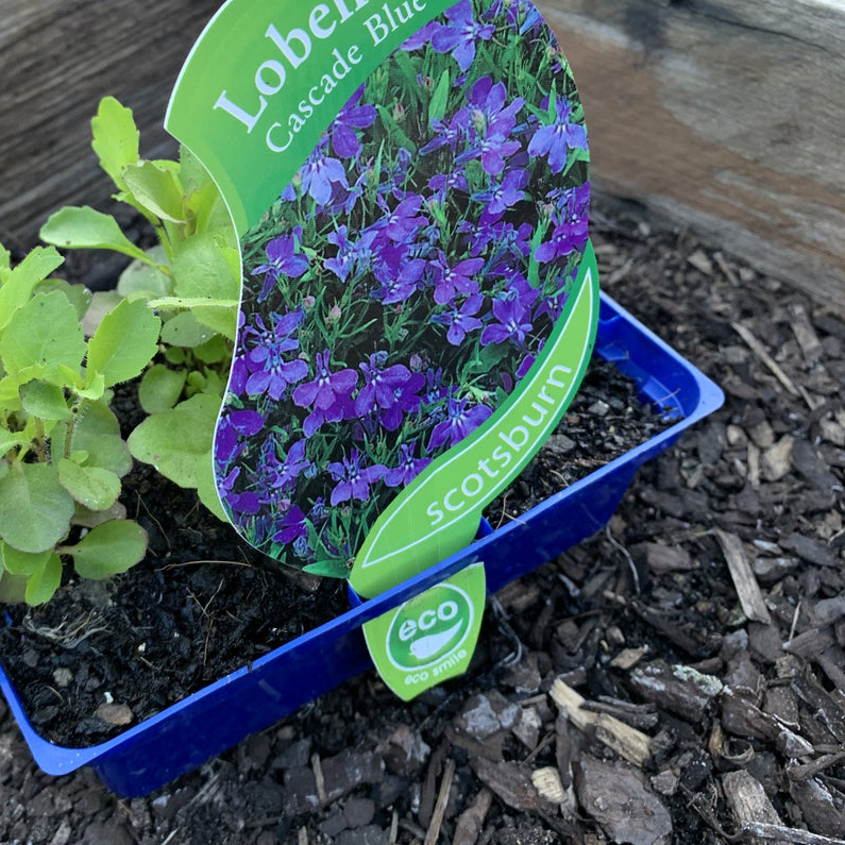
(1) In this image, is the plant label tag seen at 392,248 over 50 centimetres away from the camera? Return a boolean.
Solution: false
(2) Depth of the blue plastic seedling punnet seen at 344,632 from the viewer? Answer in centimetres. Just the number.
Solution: 28.6
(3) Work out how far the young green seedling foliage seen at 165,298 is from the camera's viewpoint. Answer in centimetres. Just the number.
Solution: 27.0
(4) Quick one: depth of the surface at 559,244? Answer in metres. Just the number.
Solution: 0.275
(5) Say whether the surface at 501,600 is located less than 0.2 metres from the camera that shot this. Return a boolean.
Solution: false
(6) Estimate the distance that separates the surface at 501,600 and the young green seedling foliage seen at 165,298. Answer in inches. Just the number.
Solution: 4.1
